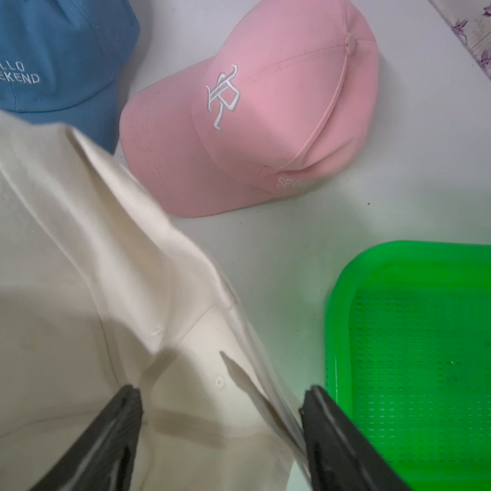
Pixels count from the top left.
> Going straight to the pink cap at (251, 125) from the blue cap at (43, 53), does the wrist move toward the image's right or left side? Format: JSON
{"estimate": "right"}
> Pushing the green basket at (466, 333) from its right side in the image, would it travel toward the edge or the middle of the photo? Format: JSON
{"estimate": "the middle"}
